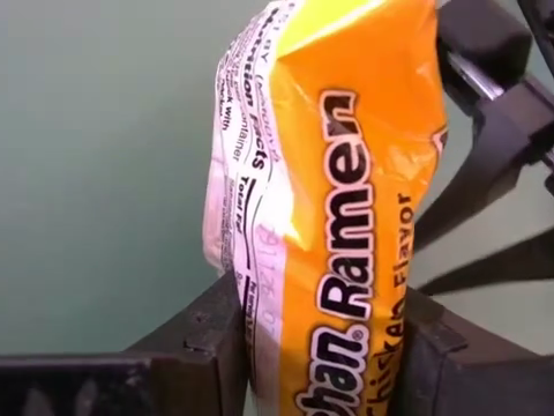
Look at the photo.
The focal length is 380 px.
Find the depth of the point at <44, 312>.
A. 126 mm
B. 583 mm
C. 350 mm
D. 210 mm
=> A.
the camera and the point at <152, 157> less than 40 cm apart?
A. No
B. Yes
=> B.
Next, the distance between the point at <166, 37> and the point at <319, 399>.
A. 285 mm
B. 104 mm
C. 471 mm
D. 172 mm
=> D.
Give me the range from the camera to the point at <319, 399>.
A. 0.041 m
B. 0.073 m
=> B.
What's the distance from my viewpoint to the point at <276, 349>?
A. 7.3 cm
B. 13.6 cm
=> A.
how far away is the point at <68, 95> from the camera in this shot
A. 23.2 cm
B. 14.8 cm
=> B.
